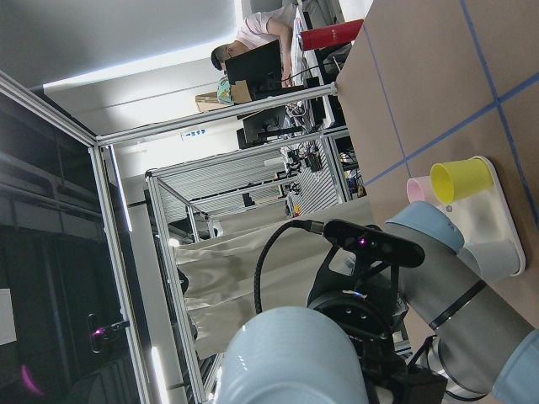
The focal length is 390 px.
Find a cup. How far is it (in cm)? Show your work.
Pixel: (457, 180)
Opposite edges: (455, 161), (467, 196)
Span in pixels = sqrt((467 - 455)^2 + (196 - 161)^2) = 37 px
True span: about 6.3 cm
Depth = focal length * true span / span in pixels = 390 * 6.3 / 37 = 66.4 cm
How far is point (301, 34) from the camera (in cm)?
131.4
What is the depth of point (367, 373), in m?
0.331
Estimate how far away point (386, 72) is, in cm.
100.4
